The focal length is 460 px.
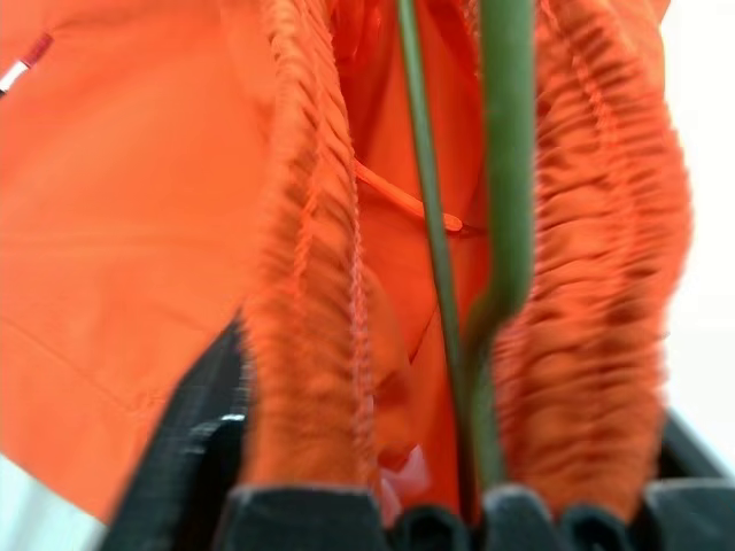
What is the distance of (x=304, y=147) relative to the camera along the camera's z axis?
0.070 meters

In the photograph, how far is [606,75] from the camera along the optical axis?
73 mm

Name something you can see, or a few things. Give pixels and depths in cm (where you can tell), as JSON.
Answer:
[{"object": "waistband", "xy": [310, 231], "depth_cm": 6.8}, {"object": "olive wire", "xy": [505, 172]}]

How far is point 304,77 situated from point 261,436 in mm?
58

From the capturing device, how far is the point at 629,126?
0.072 meters

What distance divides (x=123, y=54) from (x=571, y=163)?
18.1 centimetres

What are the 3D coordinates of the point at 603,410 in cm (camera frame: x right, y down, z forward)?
(3.9, 2.2, 7.3)

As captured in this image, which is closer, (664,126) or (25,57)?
(664,126)

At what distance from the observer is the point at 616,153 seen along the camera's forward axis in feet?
0.236

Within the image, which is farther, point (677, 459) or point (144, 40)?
point (144, 40)

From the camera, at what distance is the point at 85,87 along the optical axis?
180mm

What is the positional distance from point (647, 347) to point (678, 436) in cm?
1.4

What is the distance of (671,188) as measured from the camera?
7.0cm

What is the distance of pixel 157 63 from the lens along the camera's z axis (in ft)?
0.589

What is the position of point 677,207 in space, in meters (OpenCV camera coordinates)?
(0.049, -0.010, 0.070)

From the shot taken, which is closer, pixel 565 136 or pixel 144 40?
pixel 565 136

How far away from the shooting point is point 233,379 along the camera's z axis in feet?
0.235

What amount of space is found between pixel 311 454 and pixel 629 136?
0.071m
